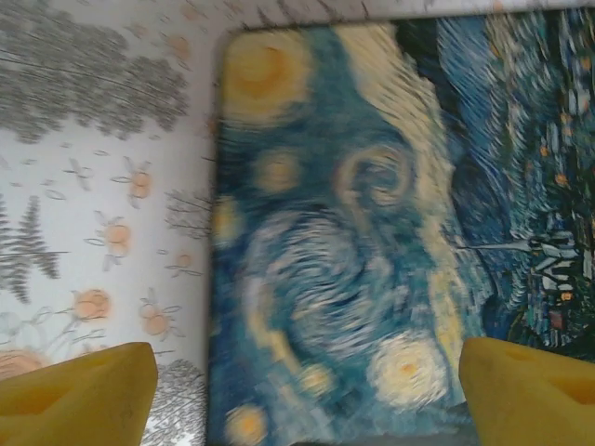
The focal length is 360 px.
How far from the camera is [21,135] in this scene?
0.686 ft

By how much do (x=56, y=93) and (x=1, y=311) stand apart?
0.130m

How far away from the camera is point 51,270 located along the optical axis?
209 mm

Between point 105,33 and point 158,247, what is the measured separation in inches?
5.51

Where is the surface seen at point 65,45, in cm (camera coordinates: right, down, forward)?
(-14.4, -11.0, 22.0)

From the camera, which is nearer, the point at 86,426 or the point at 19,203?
the point at 86,426

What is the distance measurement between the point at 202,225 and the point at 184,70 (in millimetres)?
105

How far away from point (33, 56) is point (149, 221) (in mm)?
119

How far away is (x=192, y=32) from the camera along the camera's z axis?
0.245 metres

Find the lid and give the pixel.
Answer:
[353, 232]

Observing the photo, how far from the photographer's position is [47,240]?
0.209 metres

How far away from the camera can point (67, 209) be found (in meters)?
0.214

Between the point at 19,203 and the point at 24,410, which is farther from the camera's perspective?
the point at 19,203

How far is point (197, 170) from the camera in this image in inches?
9.43

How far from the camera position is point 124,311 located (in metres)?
0.219

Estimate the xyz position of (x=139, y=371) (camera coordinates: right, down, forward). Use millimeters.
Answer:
(-39, 35, 86)

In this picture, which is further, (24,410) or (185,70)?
(185,70)

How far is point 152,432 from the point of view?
0.219 meters
